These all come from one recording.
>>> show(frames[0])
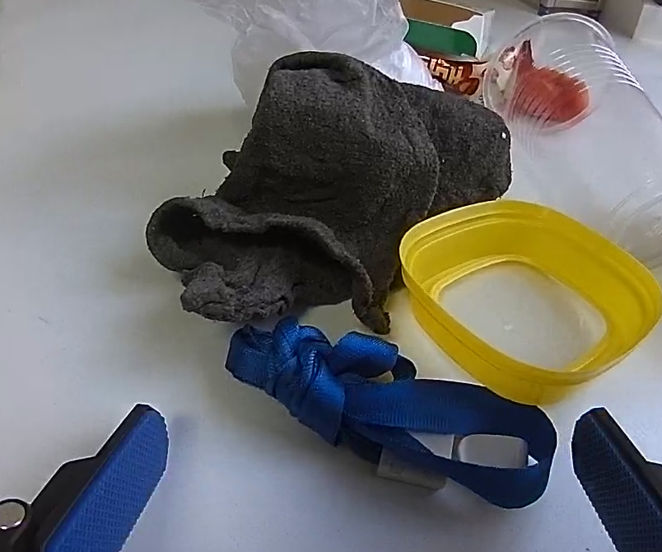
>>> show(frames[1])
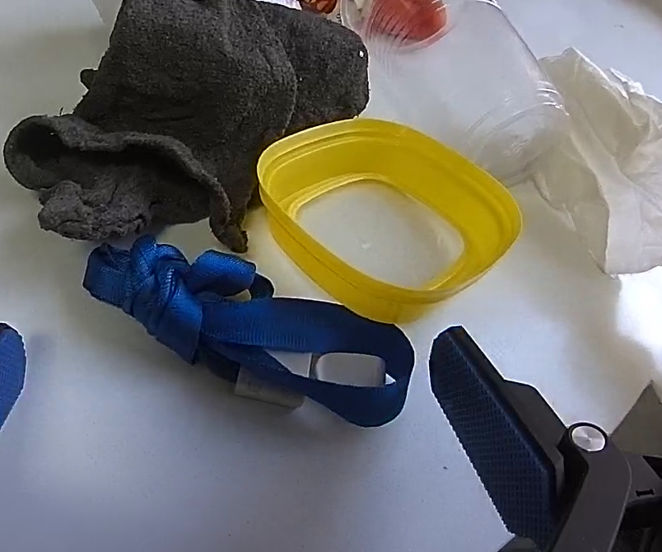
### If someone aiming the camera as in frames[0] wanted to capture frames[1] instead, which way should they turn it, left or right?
right

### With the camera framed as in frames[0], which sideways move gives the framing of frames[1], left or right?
right

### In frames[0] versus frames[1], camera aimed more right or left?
left

